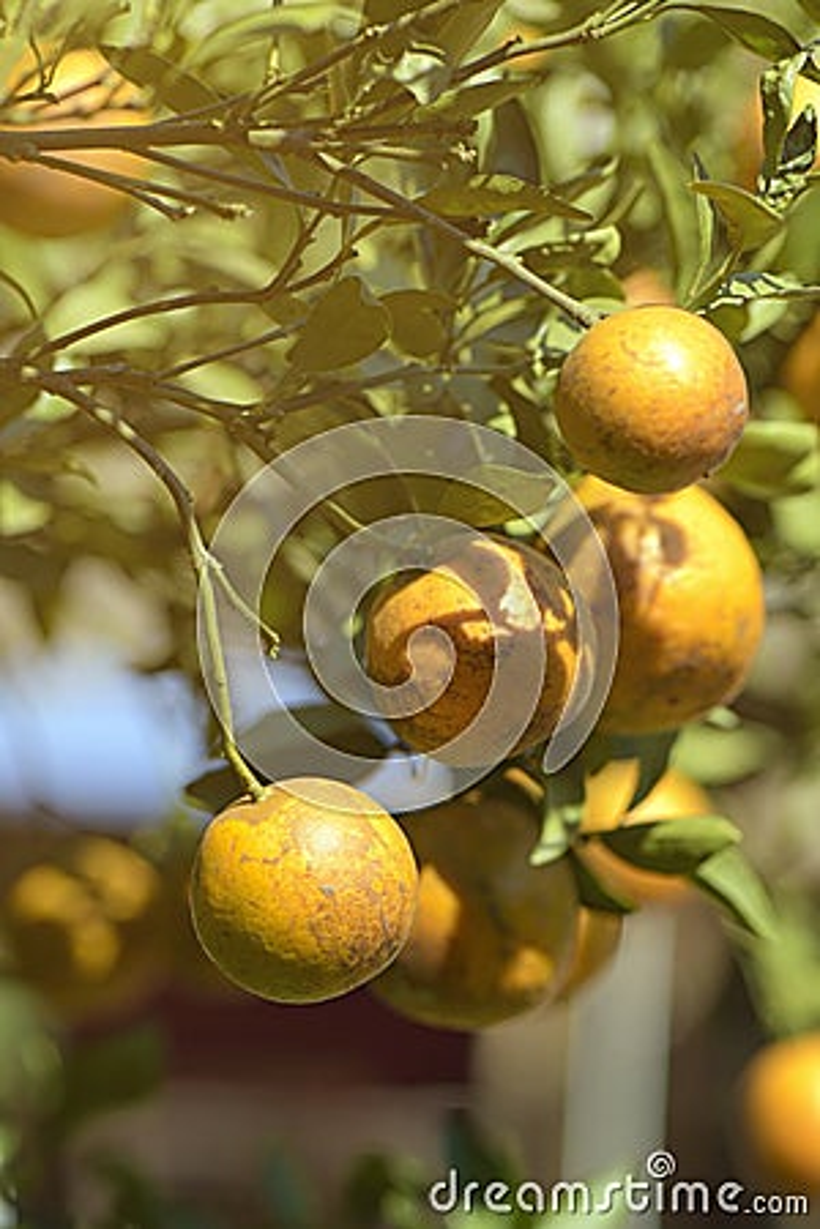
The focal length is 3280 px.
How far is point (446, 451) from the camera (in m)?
0.99
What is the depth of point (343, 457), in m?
1.00
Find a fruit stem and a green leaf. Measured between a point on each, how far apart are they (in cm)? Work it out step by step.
Fruit stem: at (195, 553), depth ~ 88.5 cm
Green leaf: at (496, 198), depth ~ 91.1 cm
Gap in the image plane ~ 12.8 cm
Depth gap = 91.1 - 88.5 = 2.6 cm
Distance = sqrt(gap in the image plane**2 + depth gap**2) = sqrt(12.8**2 + 2.6**2) = 13.1 cm
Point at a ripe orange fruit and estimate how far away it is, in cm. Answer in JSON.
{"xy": [676, 604], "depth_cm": 101.9}
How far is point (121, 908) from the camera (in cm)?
130.8
